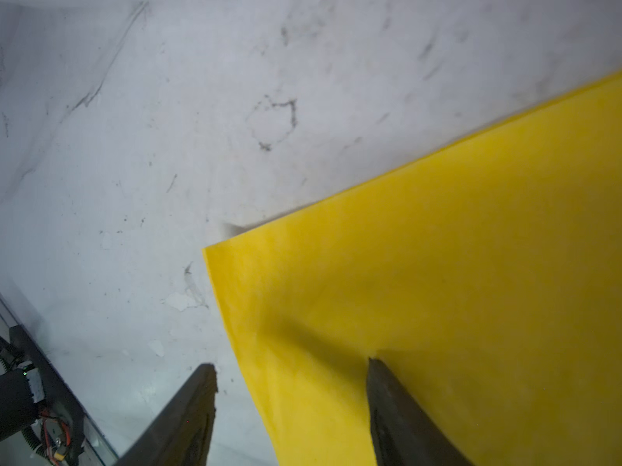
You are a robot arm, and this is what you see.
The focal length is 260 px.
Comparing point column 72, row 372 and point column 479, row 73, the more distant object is point column 72, row 372.
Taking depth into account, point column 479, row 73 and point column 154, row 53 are 152 millimetres apart.
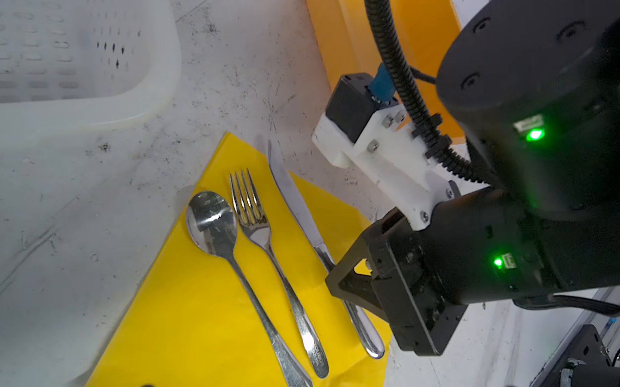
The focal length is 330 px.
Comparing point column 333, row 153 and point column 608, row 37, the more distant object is point column 333, row 153.
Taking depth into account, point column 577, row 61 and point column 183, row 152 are 248 millimetres apart.
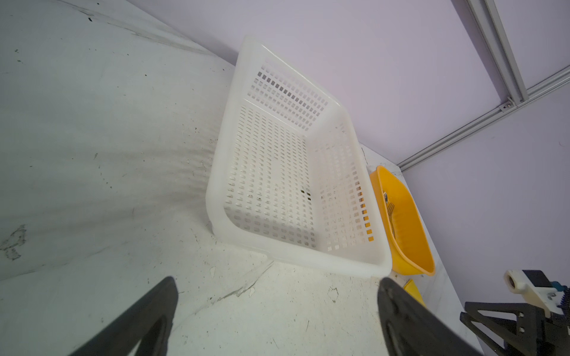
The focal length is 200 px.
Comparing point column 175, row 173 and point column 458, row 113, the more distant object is point column 458, row 113.
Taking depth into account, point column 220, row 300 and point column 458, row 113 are 897 millimetres apart.
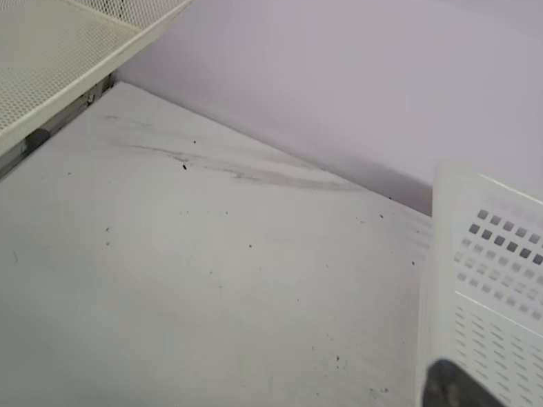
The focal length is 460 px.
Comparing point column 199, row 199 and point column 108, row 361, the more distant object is point column 199, row 199.
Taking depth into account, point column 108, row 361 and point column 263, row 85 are 338 millimetres apart.
